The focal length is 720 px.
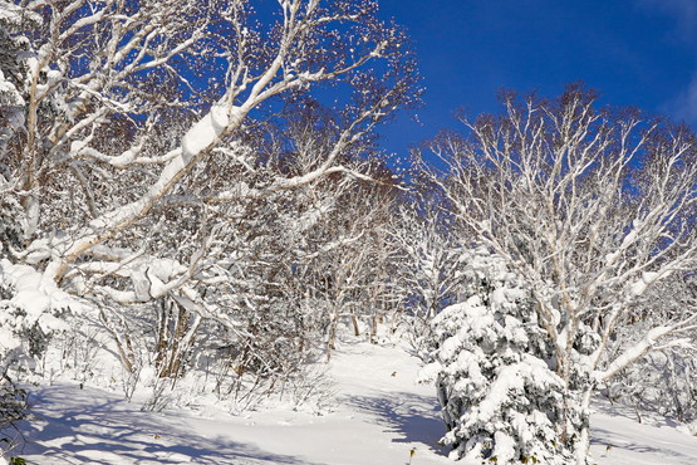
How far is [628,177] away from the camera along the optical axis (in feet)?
54.6

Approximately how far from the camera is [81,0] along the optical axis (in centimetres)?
754

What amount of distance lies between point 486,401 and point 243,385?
24.1 ft

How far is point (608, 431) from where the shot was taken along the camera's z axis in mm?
19555

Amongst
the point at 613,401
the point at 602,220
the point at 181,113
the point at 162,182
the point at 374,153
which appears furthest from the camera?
the point at 613,401

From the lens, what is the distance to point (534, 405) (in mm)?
13960

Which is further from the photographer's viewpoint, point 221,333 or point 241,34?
point 221,333

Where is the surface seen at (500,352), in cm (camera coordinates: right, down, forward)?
(279, 228, 1411)

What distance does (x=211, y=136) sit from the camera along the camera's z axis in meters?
7.28

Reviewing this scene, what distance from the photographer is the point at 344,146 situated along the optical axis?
9035 mm

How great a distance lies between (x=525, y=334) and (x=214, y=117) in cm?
886

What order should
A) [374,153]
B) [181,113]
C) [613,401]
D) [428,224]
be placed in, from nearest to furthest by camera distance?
[374,153], [181,113], [613,401], [428,224]

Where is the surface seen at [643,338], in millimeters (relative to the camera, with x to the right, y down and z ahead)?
(5819, 2157, 15440)

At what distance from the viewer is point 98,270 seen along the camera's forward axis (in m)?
7.60

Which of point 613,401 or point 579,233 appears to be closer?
point 579,233

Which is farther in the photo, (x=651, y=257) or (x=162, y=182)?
(x=651, y=257)

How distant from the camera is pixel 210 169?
10901 millimetres

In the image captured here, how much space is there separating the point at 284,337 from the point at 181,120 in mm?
6297

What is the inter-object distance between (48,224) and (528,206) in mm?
9219

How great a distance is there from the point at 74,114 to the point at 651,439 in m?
16.5

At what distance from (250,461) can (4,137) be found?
217 inches

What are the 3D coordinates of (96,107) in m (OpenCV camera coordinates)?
(-3.59, -1.77, 9.91)

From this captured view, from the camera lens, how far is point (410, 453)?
13605mm
